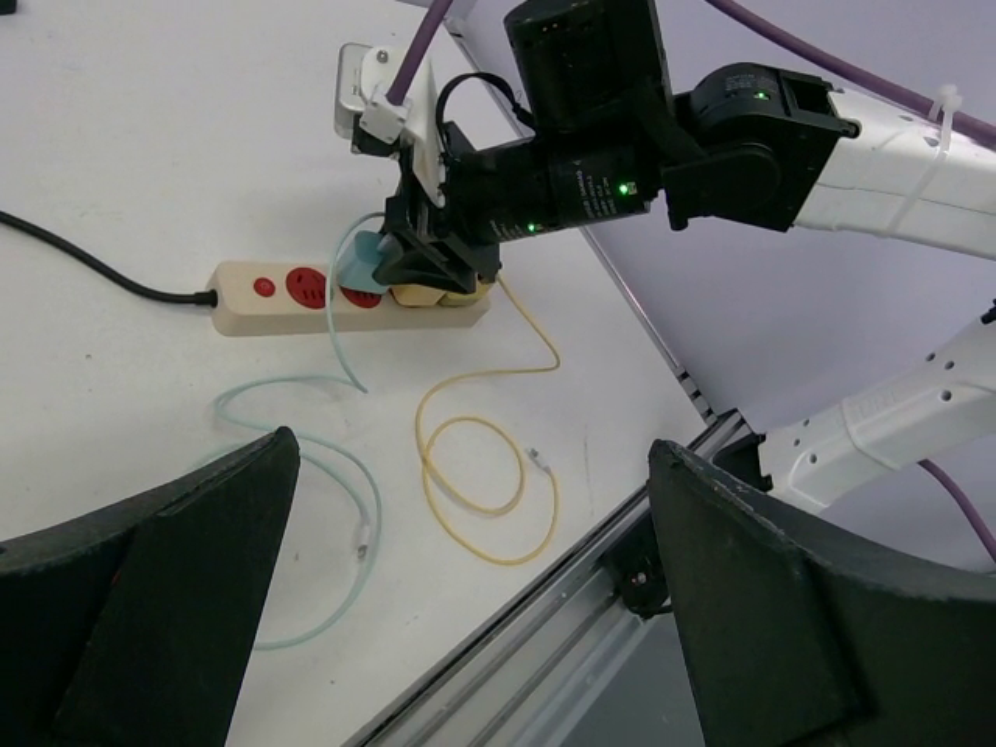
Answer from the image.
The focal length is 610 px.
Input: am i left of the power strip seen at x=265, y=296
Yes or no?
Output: no
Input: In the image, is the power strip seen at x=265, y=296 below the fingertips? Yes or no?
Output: No.
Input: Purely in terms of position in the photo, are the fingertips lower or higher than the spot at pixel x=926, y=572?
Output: The fingertips are higher in the photo.
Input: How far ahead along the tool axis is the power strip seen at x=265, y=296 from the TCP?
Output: 23.7 cm from the fingertips.
